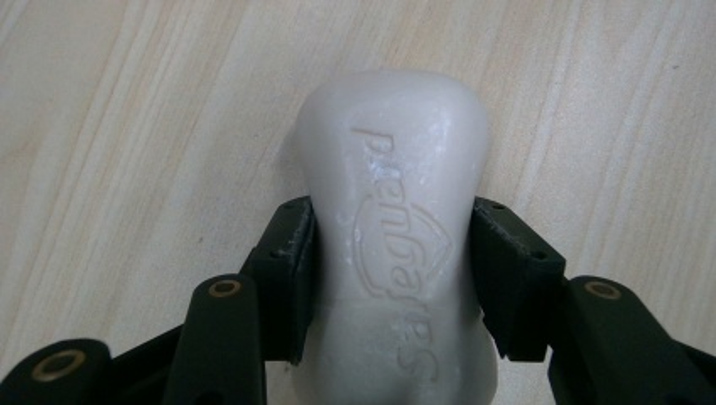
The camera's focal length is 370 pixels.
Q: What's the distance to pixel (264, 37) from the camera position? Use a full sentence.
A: In camera coordinates, pixel (264, 37) has a depth of 4.8 inches.
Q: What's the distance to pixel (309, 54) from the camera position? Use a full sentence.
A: In camera coordinates, pixel (309, 54) has a depth of 4.8 inches.
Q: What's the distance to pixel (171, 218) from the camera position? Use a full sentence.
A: In camera coordinates, pixel (171, 218) has a depth of 4.6 inches.
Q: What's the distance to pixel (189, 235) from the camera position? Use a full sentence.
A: In camera coordinates, pixel (189, 235) has a depth of 4.6 inches.
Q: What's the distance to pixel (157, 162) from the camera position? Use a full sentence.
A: In camera coordinates, pixel (157, 162) has a depth of 4.7 inches.
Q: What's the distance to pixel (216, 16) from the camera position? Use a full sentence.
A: In camera coordinates, pixel (216, 16) has a depth of 4.9 inches.
